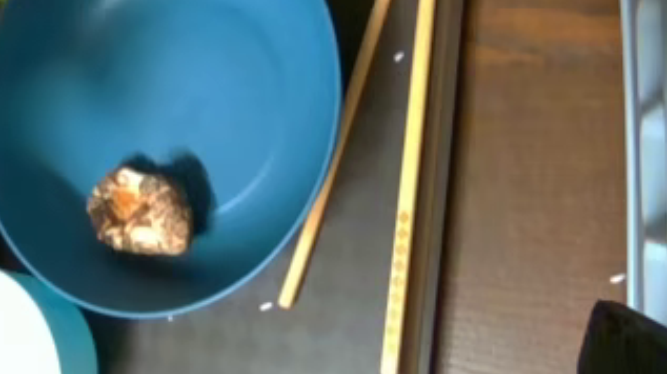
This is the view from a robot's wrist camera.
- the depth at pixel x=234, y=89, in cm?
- approximately 34.5 centimeters
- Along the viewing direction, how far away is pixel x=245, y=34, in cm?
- approximately 34.3 centimeters
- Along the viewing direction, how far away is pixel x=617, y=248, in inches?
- approximately 11.7 inches
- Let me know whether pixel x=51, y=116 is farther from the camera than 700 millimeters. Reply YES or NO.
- NO
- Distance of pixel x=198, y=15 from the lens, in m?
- approximately 0.351 meters
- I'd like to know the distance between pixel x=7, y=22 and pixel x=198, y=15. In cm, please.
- approximately 10.3 centimeters
